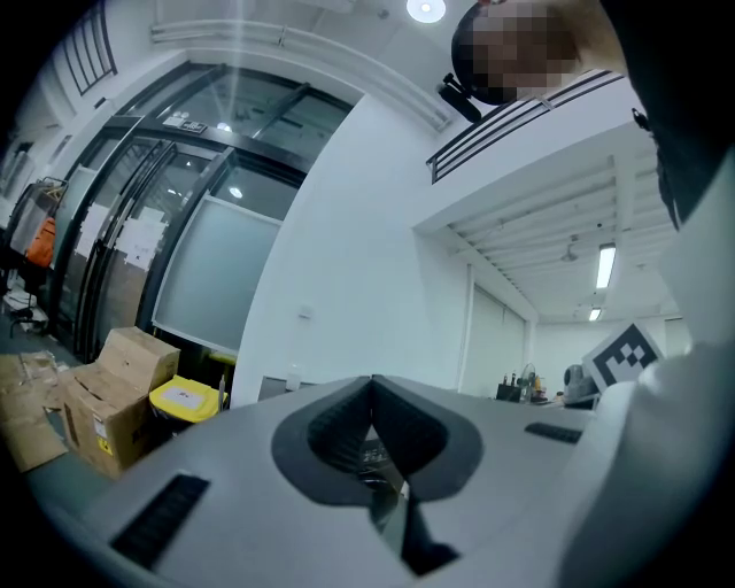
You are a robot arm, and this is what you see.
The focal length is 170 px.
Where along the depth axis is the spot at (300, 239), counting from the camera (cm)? Maybe 120.4 centimeters.
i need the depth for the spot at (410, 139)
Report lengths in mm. Maybe 2001 millimeters.
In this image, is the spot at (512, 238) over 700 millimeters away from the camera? Yes.
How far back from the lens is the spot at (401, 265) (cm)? 162.4 centimeters from the camera.
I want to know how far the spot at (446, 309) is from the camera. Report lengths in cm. The spot at (446, 309) sits about 189.2 centimeters away.
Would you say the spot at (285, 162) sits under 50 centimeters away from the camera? No.
